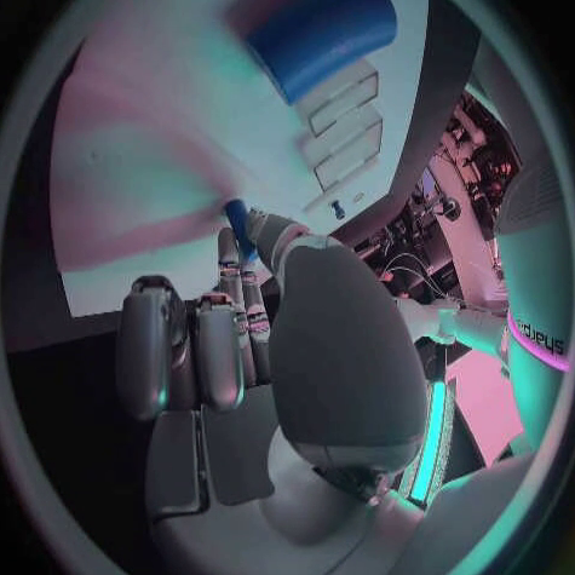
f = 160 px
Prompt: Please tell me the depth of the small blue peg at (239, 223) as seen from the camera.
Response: 11.9 cm

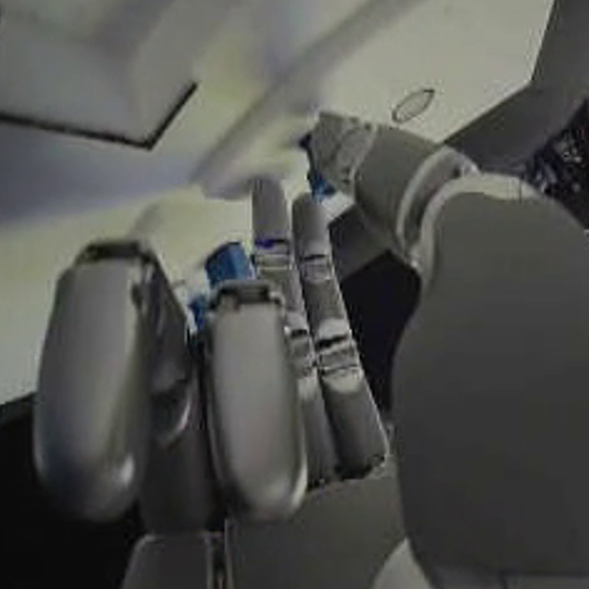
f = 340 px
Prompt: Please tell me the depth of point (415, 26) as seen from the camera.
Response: 9.1 cm

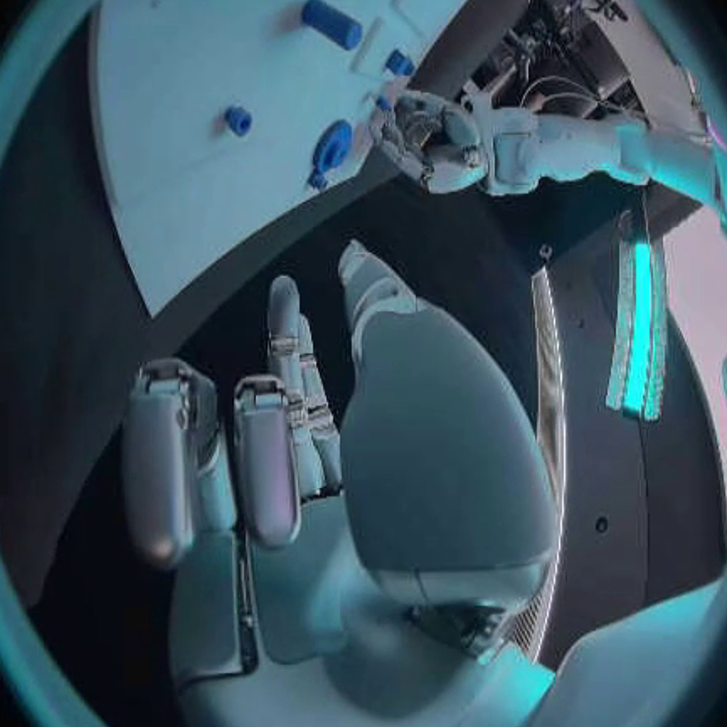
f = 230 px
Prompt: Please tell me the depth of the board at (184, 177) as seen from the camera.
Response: 10.2 cm

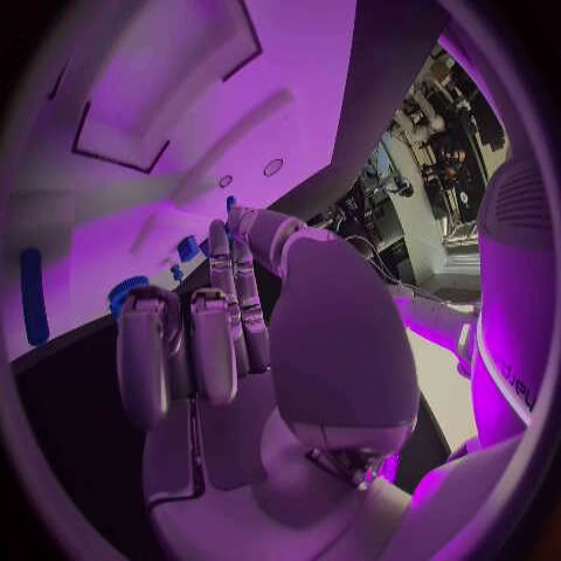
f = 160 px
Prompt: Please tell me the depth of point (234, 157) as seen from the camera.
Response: 10.1 cm

